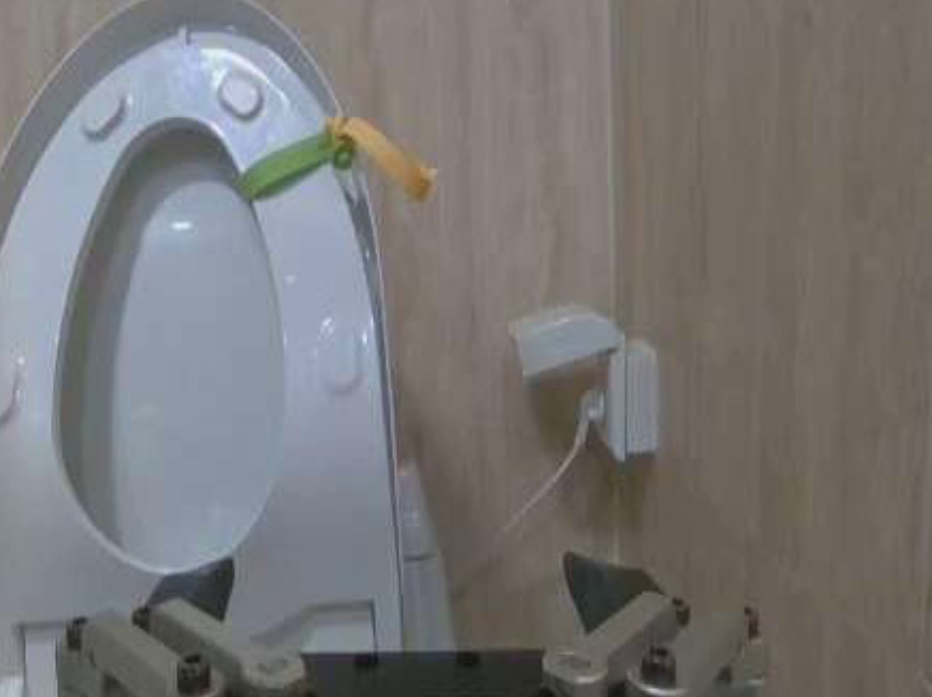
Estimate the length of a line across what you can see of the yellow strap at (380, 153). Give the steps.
Physical size ≈ 9.7 cm
Edge pixels: (331, 118), (430, 188)
Apparent size = √((430 − 331)² + (188 − 118)²) = 121 px
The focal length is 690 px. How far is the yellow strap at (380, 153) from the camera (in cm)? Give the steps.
Distance from the camera = focal length × physical size / apparent size = 690 × 9.7 / 121 = 55.3 cm
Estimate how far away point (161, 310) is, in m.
0.651
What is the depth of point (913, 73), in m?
0.383
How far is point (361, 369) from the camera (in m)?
0.568
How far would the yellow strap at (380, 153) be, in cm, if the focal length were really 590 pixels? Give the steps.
Distance from the camera = focal length × physical size / apparent size = 590 × 9.7 / 121 = 47.3 cm
